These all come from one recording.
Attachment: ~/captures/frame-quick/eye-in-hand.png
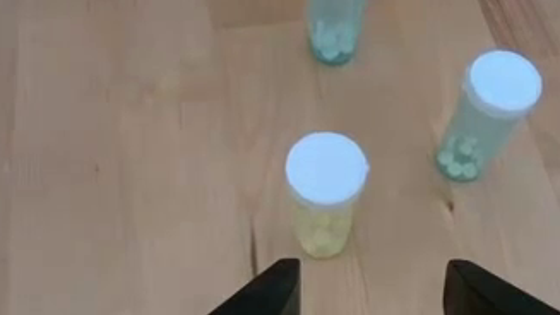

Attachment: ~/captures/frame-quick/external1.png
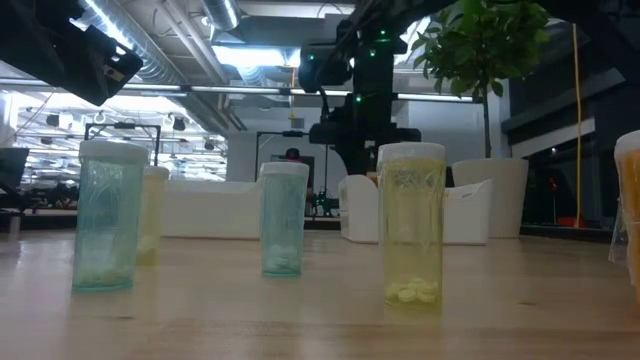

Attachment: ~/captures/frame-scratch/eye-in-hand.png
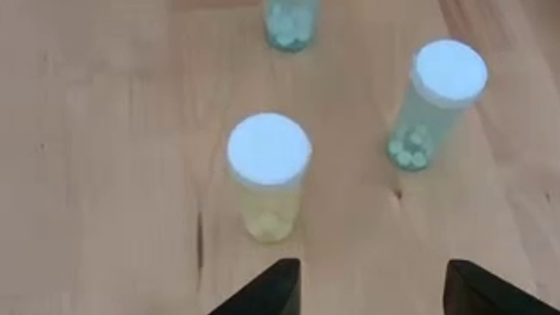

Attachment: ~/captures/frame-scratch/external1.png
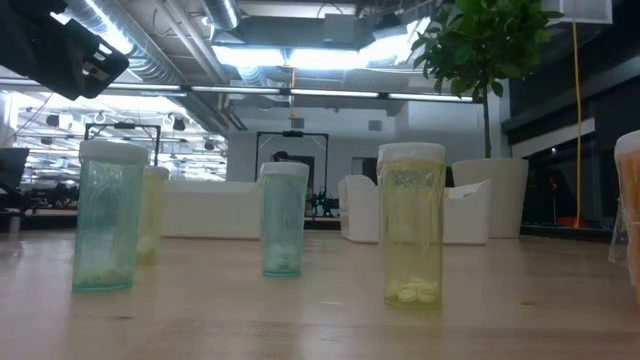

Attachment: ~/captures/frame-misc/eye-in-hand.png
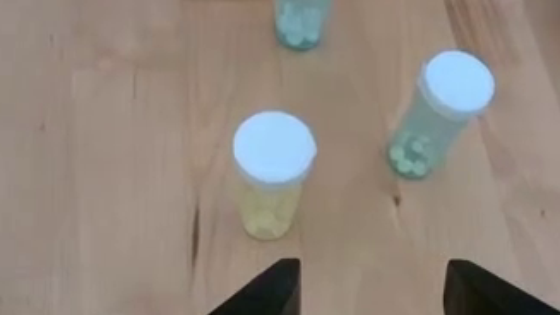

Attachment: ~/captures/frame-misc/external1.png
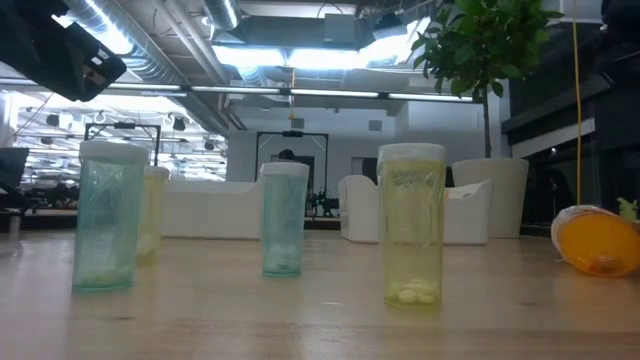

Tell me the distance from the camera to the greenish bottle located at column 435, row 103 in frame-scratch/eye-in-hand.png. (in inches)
Roughly 8.1 in

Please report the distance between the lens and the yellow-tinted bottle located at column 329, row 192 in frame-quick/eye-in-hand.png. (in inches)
Roughly 7.1 in

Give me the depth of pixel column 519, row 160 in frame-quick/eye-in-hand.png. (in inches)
Roughly 10.3 in

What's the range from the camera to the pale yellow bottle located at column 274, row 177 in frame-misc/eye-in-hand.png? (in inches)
Roughly 7.1 in

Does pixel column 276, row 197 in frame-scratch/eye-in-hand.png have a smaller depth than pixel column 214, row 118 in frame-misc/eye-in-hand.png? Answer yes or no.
Yes

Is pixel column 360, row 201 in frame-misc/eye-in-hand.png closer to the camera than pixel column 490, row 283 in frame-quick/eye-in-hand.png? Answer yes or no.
No

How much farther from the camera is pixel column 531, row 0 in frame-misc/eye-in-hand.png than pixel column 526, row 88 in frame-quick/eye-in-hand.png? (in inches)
5.2 in

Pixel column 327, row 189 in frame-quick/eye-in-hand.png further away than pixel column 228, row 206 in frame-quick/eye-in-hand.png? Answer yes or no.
No

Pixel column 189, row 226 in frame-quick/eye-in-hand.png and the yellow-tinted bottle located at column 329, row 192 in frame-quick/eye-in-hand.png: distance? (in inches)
Roughly 3.4 in

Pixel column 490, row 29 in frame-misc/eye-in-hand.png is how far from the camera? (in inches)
Roughly 12.4 in

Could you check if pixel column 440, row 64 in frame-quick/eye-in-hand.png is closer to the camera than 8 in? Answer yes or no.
No

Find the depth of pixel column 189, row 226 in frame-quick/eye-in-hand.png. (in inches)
Roughly 9.6 in

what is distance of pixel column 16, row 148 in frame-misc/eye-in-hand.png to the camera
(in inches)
Roughly 9.7 in

